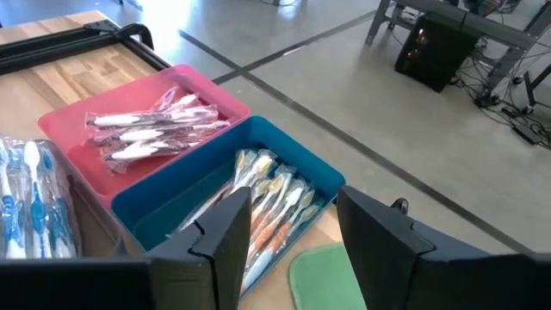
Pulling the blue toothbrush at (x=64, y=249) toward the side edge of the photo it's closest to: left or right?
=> left
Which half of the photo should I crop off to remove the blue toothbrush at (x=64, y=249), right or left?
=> left
